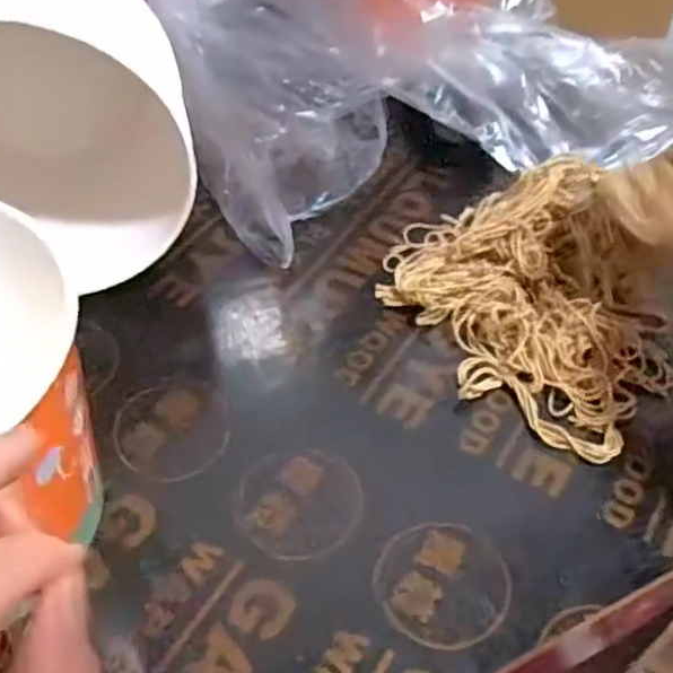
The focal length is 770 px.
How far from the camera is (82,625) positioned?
18.9 cm

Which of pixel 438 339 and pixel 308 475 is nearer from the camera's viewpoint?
pixel 308 475

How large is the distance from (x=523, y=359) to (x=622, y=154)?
0.220 metres

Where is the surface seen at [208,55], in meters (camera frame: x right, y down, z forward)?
(-0.099, -0.217, 0.606)

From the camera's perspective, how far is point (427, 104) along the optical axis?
57.0 cm

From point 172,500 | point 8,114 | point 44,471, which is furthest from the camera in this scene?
point 8,114

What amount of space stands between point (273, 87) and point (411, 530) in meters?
0.367

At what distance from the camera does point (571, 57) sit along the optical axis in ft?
1.865

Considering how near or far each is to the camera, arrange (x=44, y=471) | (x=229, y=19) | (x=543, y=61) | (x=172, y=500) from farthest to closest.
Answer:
(x=229, y=19) → (x=543, y=61) → (x=172, y=500) → (x=44, y=471)

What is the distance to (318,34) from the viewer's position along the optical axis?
0.626m

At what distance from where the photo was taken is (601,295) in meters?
0.455

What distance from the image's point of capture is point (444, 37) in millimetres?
594

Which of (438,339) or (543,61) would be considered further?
(543,61)

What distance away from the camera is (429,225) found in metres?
0.524

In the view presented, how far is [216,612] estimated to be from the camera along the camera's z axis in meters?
0.350

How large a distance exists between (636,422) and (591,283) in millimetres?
89

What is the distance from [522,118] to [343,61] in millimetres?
151

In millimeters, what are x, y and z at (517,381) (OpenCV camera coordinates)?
(104, 26, 434)

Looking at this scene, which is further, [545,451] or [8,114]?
[8,114]

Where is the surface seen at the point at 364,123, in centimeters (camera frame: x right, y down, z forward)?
(2.2, -16.5, 59.7)

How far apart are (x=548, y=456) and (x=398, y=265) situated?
16.3 cm

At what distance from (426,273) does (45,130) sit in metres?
0.255

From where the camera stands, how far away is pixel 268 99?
57.9cm
